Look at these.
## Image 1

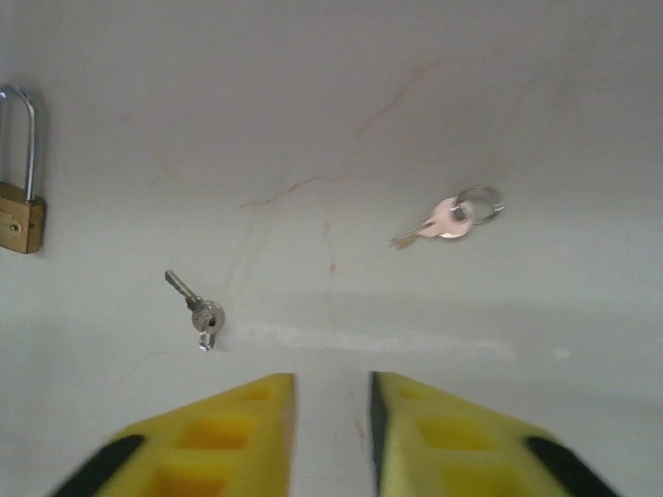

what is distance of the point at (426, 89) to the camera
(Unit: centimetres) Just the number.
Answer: 13.7
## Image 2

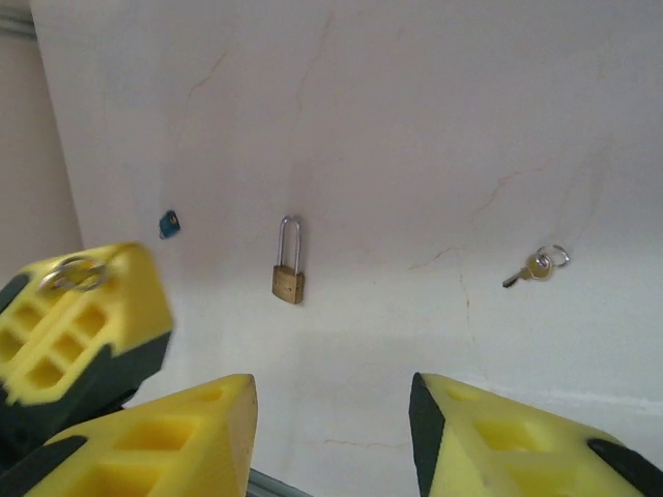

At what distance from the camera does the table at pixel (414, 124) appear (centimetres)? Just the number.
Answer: 25.4
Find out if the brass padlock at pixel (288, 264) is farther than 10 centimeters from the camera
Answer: yes
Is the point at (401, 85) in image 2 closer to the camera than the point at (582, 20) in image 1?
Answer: no
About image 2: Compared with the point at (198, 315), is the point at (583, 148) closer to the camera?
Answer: yes
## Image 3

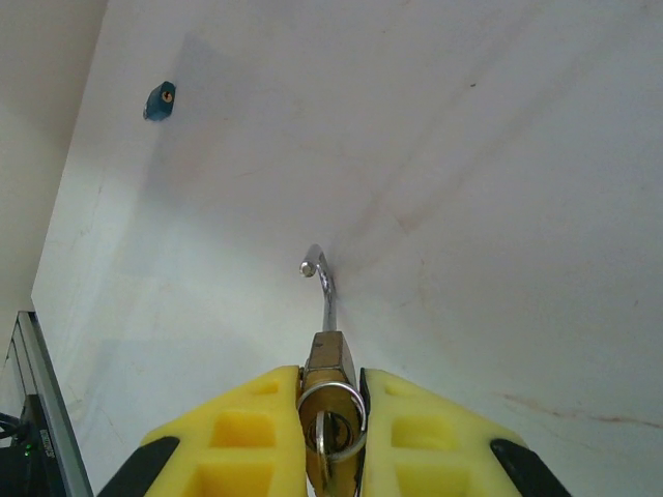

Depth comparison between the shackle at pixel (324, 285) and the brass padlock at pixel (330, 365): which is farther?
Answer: shackle
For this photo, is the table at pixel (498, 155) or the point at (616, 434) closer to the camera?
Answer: point at (616, 434)
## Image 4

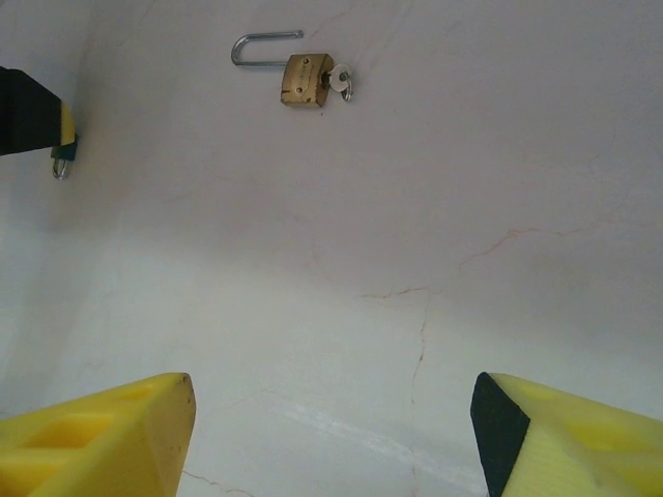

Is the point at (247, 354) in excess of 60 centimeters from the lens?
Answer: no
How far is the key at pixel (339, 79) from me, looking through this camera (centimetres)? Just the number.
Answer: 23.5
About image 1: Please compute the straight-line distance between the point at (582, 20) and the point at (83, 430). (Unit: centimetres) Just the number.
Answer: 29.2
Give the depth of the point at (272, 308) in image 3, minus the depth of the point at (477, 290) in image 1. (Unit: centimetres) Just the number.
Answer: 3.3
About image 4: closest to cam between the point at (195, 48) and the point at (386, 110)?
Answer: point at (386, 110)
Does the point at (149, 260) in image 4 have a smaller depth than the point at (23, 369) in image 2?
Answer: no
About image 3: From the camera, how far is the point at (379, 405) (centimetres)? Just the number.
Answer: 7.4
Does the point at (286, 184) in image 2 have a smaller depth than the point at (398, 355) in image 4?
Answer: no
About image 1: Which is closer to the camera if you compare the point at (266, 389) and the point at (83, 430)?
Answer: point at (266, 389)
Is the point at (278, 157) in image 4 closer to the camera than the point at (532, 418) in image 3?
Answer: no
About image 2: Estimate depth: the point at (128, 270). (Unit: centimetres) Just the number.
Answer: 14.9
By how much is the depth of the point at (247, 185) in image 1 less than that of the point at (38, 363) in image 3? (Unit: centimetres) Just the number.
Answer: 31.6
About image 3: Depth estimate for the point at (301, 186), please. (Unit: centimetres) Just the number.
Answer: 18.1
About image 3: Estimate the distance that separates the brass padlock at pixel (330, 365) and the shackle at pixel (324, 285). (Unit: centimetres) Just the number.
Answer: 6.9
